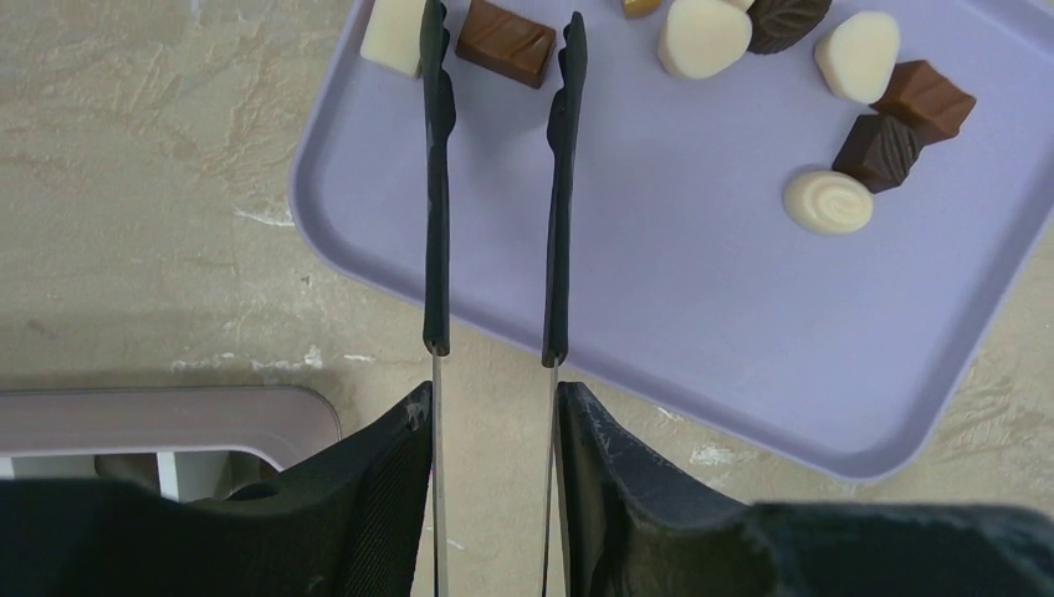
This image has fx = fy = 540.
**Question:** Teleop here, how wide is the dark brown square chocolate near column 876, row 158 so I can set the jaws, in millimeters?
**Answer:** Somewhere near 28 millimeters.

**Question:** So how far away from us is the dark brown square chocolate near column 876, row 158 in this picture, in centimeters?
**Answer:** I'd say 22.2 centimeters.

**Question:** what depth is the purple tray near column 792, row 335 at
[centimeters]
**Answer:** Maybe 24.7 centimeters.

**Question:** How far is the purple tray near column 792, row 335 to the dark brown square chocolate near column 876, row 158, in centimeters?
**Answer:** About 8.3 centimeters.

